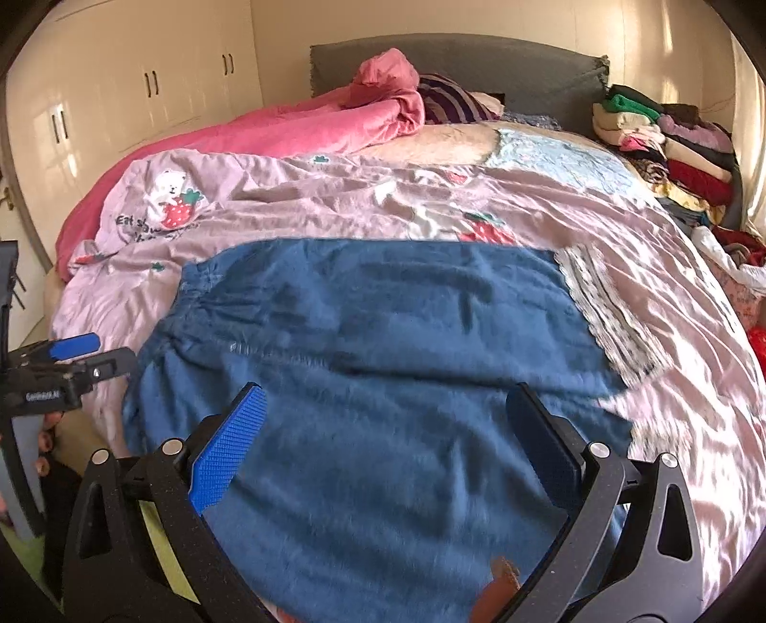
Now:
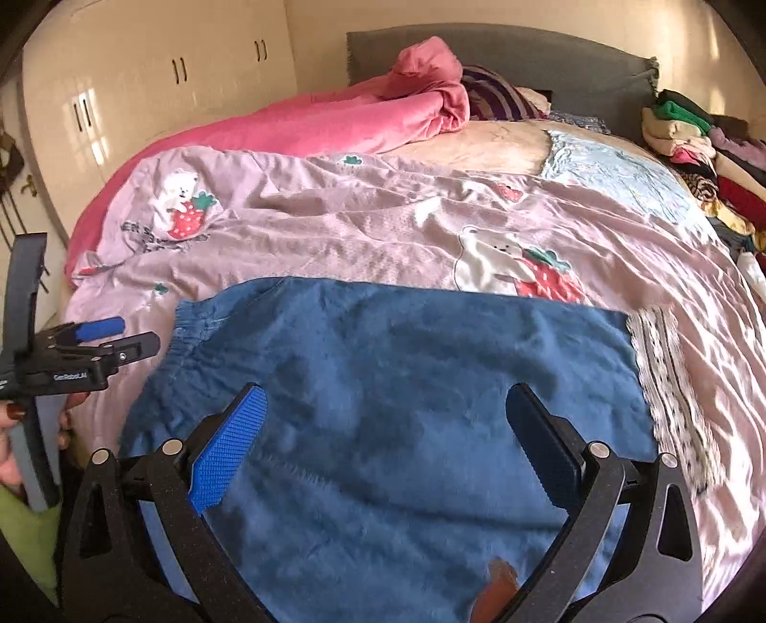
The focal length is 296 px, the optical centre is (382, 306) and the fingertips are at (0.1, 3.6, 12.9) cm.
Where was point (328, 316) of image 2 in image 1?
[310, 262]
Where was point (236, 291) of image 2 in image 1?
[234, 252]
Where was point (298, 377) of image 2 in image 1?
[291, 299]
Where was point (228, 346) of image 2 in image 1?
[230, 288]
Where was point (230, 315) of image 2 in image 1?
[229, 270]
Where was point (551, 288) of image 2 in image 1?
[487, 237]
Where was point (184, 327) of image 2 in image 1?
[188, 282]
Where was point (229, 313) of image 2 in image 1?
[227, 270]
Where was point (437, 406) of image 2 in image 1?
[400, 309]
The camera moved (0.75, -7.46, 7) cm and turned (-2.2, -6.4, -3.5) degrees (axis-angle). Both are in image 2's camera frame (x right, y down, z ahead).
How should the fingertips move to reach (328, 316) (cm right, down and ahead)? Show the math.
Match in image 1: (310, 262)
Lens distortion: small
Without the rotation = (310, 262) rotated by (2.2, 6.4, 3.5) degrees = (347, 248)
Shift in y = 248 - 316 = -68 px
Pixels from centre = 248 - 306 = -58 px
Depth = (focal length * move down - pixels from centre * move ahead) / shift = (296 * (-7.46) - (-58) * 7) / (-68) = (-2208.16 - (-406)) / (-68) = -1802.16 / (-68) = 26.5 cm
Right of the camera = (x - centre x) * depth / focal length = (328 - 382) * 26.5 / 296 = -4.8 cm
Down from the camera = (y - centre y) * depth / focal length = (316 - 306) * 26.5 / 296 = 0.9 cm
Offset = (right, down, depth) - fingertips = (-4.8, 0.9, 26.5) - (0.1, 3.6, 12.9) = (-4.9, -2.7, 13.6) cm
Between the fingers? no
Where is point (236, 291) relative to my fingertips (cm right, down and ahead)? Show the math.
Match in image 1: (234, 252)
Lens distortion: too large to triangulate
Depth: about 27.3 cm
Right of the camera: about -14.7 cm
Down from the camera: about -1.5 cm
Offset = (right, down, depth) - fingertips = (-14.7, -1.5, 27.3) - (0.1, 3.6, 12.9) = (-14.8, -5.1, 14.4) cm
Between the fingers? no
